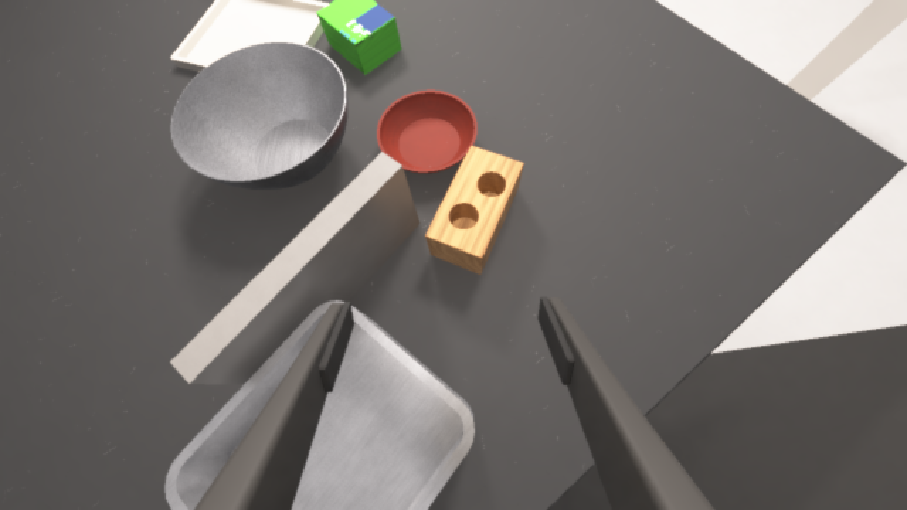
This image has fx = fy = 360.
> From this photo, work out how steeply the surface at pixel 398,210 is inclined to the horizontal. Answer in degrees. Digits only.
90
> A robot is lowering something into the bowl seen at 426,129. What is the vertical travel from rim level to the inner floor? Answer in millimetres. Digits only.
22
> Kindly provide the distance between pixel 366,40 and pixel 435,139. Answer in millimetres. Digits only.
142
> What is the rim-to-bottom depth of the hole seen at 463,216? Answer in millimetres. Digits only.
29
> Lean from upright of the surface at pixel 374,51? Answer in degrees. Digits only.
0
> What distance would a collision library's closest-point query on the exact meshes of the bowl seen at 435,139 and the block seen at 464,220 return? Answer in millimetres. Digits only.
6
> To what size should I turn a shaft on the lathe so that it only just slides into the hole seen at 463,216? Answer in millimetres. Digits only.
27
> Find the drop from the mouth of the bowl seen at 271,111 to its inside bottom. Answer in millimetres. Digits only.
68
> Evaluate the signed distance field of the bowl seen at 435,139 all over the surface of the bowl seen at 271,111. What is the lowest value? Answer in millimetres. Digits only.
31
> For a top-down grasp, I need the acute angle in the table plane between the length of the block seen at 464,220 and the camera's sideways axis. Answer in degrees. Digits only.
66
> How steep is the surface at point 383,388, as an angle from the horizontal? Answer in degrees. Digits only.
0
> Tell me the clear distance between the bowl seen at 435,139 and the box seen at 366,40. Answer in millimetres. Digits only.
83
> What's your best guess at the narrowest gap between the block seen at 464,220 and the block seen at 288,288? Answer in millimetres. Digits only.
24
